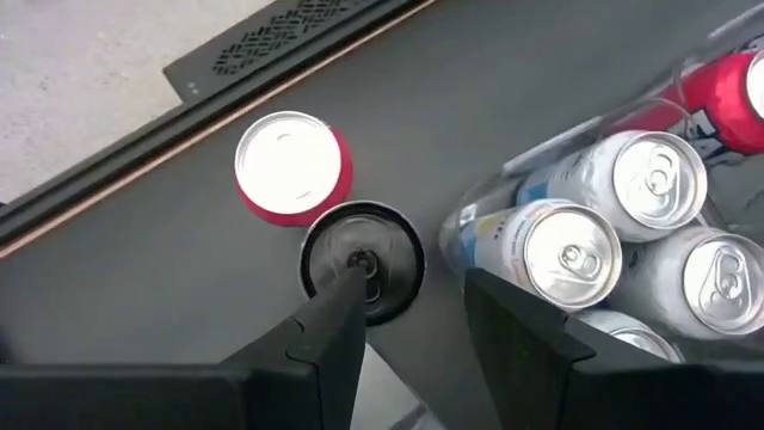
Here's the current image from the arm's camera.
### Which way, left or right, should the silver-white can at (635, 178) be dragged across the image to reach the red can at (293, 165)?
left

### Does a move to the right take the gripper toward the grey can at (690, 287)? Write 1 for yes and 0 for no.
1

### Starting from the silver-white can at (635, 178), which way in the image do you go to reach the grey can at (690, 287): up or down?
down

